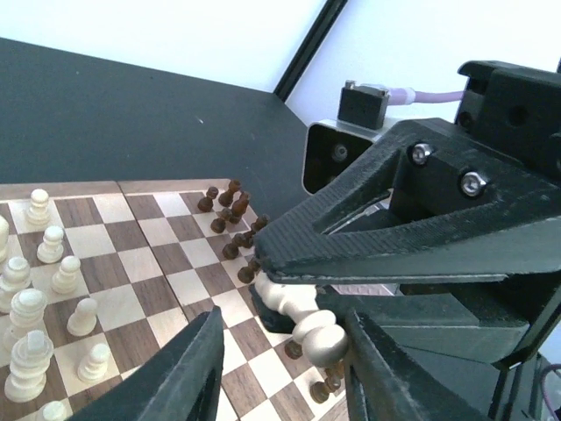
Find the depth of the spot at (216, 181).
about 412 mm
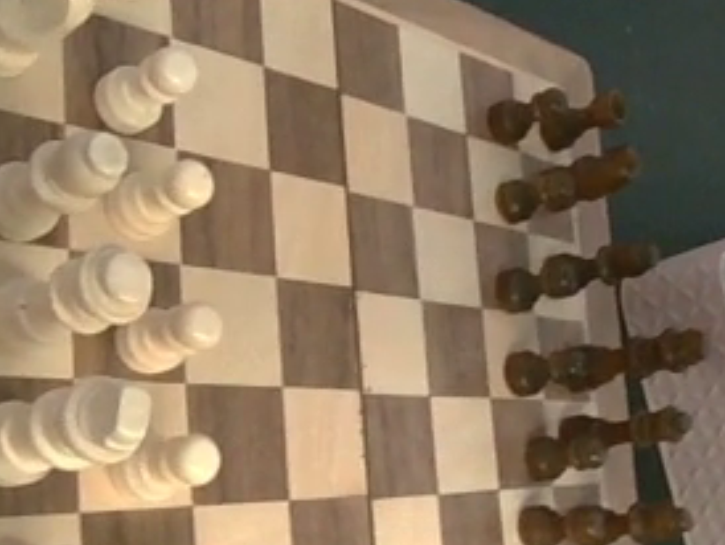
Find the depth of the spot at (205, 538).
about 257 mm
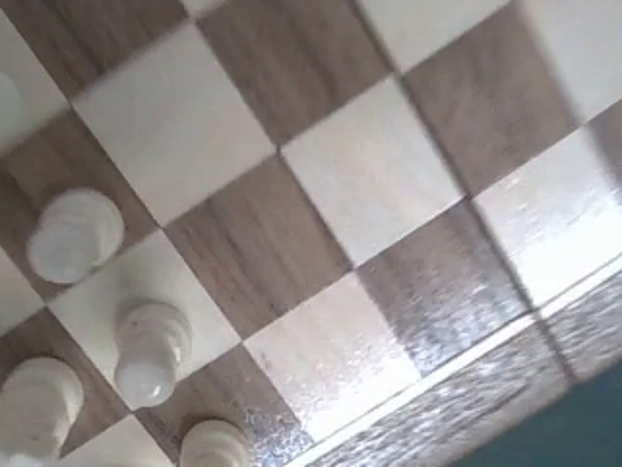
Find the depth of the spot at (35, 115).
about 153 mm
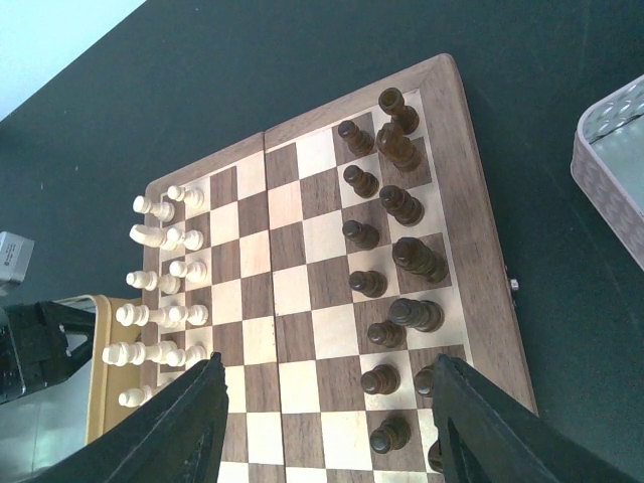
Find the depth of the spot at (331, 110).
about 276 mm
